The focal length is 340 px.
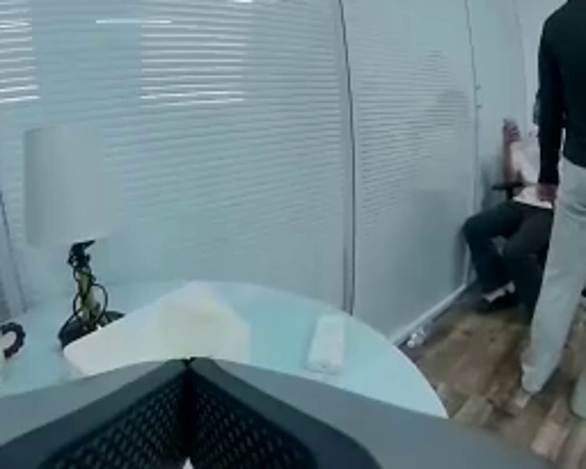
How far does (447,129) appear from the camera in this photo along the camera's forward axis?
1647 mm

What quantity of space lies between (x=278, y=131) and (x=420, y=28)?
935mm

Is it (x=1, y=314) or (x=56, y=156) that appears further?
(x=1, y=314)

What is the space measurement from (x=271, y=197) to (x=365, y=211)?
1.479 feet

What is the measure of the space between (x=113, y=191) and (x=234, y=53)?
48.7 cm

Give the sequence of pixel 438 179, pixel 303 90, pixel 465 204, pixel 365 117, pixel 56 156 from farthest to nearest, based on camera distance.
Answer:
pixel 465 204, pixel 438 179, pixel 365 117, pixel 303 90, pixel 56 156

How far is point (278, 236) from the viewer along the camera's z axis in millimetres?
1069

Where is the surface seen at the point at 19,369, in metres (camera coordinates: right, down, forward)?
(-0.413, 0.231, 0.420)

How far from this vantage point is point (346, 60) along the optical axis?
3.645 ft

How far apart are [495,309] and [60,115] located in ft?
7.365

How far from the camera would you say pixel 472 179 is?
194.3 centimetres

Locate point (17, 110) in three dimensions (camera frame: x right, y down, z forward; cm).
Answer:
(-55.3, -25.0, 52.6)

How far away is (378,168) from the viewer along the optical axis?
132.6cm

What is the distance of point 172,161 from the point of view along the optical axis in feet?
2.593

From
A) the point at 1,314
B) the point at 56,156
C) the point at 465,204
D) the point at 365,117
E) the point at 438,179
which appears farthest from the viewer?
the point at 465,204

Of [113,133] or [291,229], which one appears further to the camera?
[291,229]

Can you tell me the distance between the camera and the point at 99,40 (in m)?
0.604

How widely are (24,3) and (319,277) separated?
1175 mm

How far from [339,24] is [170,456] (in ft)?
4.120

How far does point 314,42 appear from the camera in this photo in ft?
3.316

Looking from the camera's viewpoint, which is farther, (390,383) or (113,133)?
(113,133)

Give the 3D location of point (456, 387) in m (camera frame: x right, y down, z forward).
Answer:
(0.694, 0.630, 1.406)

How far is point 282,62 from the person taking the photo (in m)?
0.946
